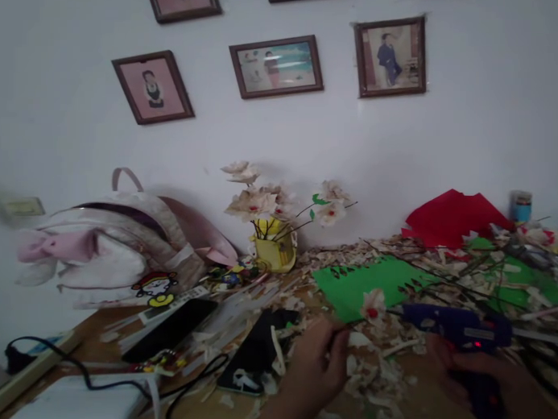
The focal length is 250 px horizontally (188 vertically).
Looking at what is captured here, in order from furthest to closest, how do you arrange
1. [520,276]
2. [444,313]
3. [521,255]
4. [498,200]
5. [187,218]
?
1. [187,218]
2. [498,200]
3. [521,255]
4. [520,276]
5. [444,313]

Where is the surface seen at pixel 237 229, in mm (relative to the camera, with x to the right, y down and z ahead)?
(-117, 75, 799)

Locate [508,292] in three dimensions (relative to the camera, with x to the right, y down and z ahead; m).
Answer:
(0.424, 0.206, 0.438)

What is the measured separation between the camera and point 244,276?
652mm

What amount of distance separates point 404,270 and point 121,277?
21.96 inches

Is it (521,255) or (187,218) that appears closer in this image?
(521,255)

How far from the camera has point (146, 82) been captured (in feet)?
2.064

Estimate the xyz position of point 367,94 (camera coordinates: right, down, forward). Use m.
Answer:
(0.205, -0.360, 0.521)

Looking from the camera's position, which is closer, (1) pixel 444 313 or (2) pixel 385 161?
(1) pixel 444 313

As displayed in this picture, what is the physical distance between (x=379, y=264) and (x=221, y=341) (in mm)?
355

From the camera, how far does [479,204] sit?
596 mm

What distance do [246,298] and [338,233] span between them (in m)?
0.303

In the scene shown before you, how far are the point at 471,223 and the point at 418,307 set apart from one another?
0.554m

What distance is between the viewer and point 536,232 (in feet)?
1.453

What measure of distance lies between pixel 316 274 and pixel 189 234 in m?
0.418

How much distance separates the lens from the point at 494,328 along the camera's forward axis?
235mm

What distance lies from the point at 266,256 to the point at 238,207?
278 mm

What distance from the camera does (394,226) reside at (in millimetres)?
676

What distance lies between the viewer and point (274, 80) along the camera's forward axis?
1.811ft

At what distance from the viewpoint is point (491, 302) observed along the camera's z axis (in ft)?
1.428

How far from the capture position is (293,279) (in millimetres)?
637

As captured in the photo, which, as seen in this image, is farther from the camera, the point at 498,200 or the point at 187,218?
the point at 187,218

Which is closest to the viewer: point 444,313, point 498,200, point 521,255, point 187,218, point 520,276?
point 444,313
